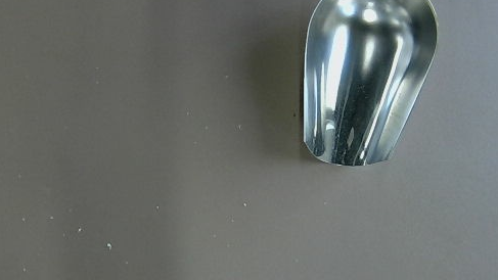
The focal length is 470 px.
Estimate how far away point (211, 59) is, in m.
0.387
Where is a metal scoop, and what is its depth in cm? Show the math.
Pixel: (372, 28)
Edge pixels: (310, 22), (435, 29)
Size in pixels = √((435 - 310)² + (29 - 22)²) = 125 px
Actual size ≈ 9.2 cm
Distance from the camera = focal length · actual size / size in pixels = 470 · 9.2 / 125 = 34.6 cm
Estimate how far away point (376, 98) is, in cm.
36.4
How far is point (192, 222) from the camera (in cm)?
38.2
